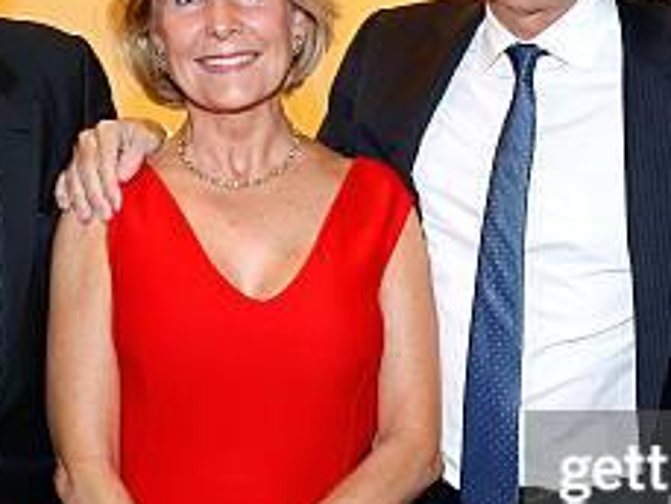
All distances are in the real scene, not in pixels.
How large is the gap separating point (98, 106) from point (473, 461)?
2.62ft

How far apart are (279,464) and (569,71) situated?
0.78 meters

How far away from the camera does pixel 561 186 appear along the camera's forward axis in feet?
7.54

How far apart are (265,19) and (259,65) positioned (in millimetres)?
64

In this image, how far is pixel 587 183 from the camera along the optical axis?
2.29m

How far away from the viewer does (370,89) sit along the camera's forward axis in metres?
2.54

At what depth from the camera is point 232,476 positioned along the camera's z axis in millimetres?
2071

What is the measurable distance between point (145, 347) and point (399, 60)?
779 mm

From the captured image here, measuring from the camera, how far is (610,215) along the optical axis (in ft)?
7.48

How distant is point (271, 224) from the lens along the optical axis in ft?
6.97

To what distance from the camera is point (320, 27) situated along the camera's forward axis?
7.21 ft

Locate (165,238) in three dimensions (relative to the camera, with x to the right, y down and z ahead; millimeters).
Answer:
(-229, -17, 2055)

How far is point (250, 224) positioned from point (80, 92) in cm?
39

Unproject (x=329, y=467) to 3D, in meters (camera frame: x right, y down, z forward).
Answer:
(-0.01, 0.30, 2.10)

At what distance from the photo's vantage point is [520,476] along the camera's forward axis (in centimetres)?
225

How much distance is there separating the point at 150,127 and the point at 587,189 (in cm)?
66

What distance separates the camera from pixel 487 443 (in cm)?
226

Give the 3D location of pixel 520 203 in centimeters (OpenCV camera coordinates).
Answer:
(28, -7, 226)
